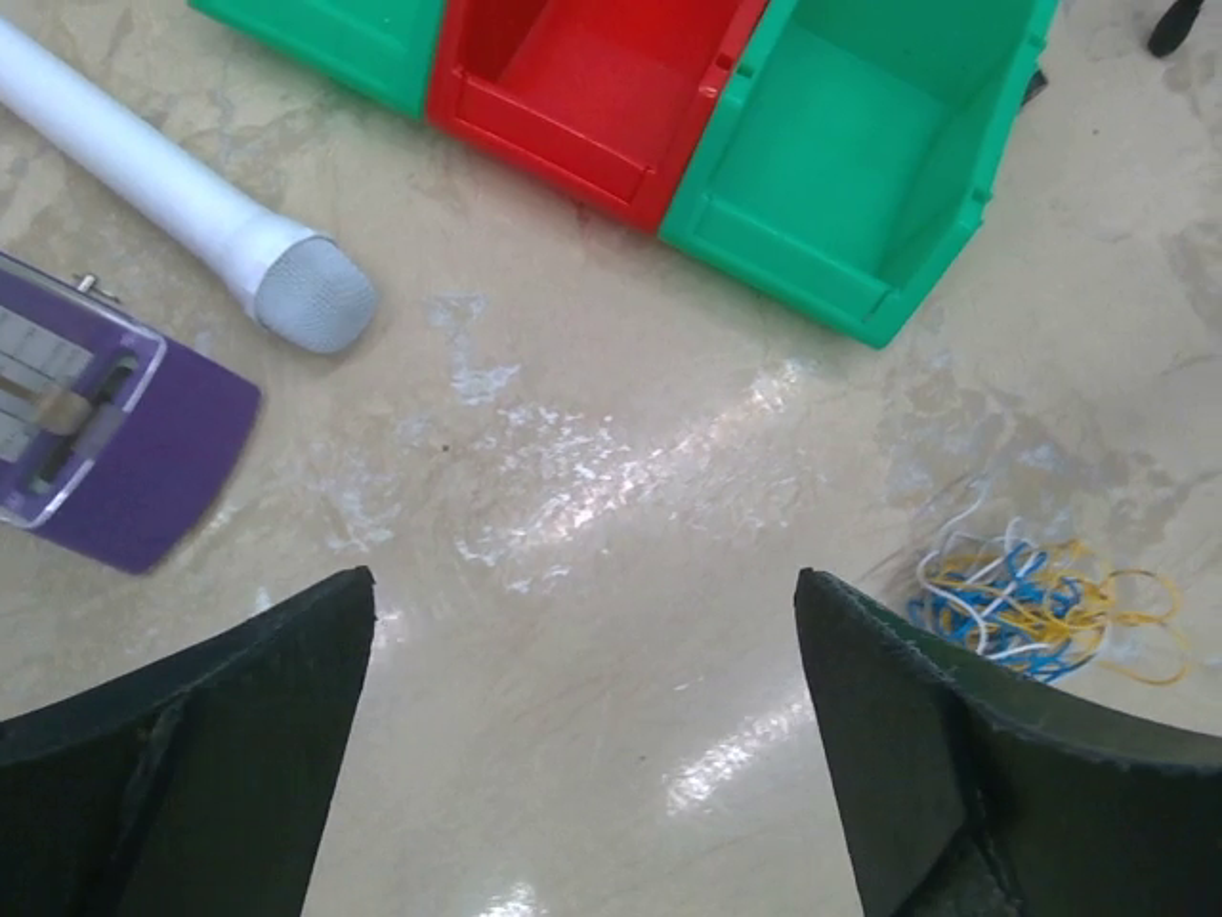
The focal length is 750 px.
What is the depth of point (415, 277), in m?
0.353
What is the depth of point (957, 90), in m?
0.401
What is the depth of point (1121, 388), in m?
0.395
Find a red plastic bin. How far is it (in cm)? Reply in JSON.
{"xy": [592, 94], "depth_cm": 38.5}
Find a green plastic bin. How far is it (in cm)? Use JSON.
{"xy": [375, 46], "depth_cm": 32.7}
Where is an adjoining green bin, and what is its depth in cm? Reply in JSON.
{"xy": [837, 186], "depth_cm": 39.3}
